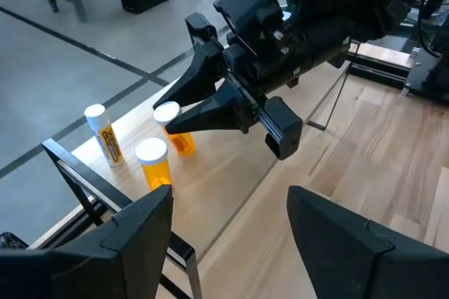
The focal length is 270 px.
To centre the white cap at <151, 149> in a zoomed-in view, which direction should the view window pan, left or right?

left

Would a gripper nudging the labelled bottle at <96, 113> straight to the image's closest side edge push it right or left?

left

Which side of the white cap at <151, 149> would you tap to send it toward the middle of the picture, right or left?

left

